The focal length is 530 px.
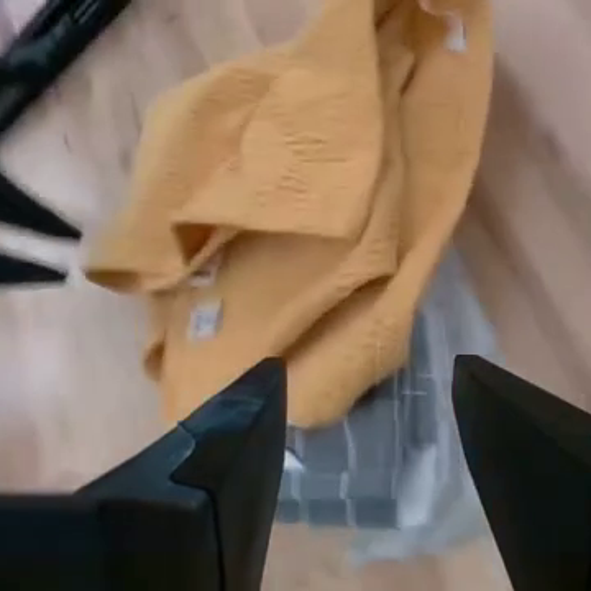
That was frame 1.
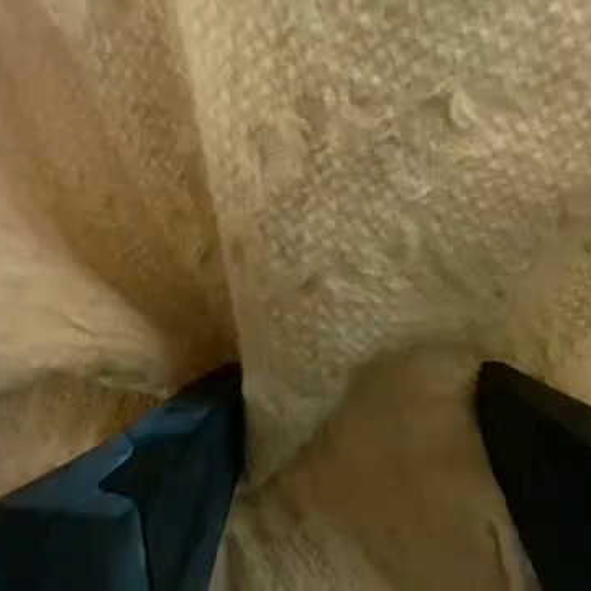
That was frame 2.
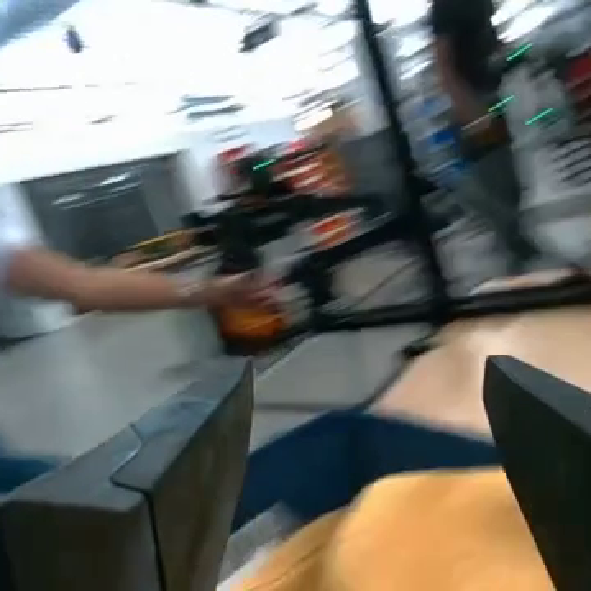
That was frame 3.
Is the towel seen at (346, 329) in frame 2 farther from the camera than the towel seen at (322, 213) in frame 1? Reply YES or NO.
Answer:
NO
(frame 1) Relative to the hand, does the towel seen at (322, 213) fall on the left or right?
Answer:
Left
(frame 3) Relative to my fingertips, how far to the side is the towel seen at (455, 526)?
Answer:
46 millimetres right
